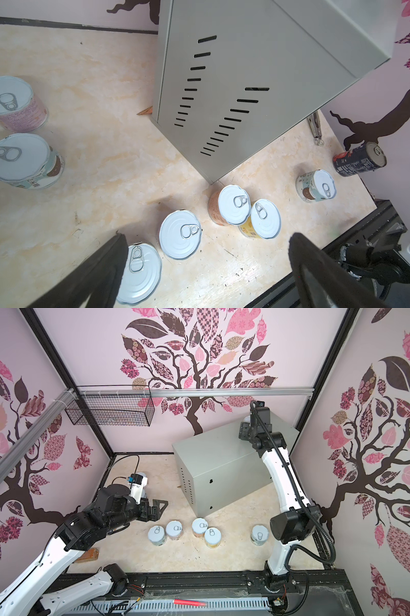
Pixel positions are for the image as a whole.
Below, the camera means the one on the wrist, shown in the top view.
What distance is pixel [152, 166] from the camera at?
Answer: approximately 0.388 metres
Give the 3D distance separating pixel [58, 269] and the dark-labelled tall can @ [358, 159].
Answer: approximately 0.746 metres
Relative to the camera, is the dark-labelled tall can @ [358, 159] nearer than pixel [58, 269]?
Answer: no
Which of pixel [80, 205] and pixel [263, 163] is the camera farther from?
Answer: pixel [263, 163]
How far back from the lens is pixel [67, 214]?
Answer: approximately 0.313 metres
